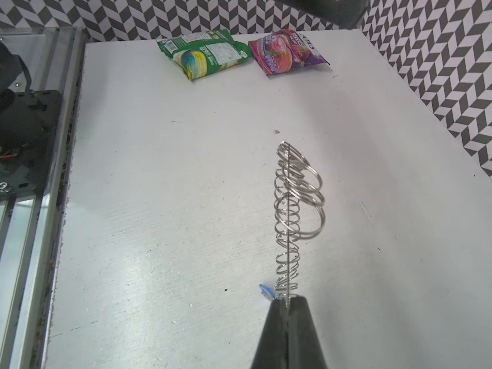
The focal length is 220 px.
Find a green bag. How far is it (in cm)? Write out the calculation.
Location: (203, 52)
Opposite edges: (173, 60), (247, 44)
Size in pixels = √((247 - 173)² + (60 - 44)²) = 76 px
True size ≈ 16.5 cm
Distance = focal length · true size / size in pixels = 220 · 16.5 / 76 = 47.8 cm
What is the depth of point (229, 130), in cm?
40.1
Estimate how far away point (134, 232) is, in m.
0.291
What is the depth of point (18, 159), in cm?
30.8
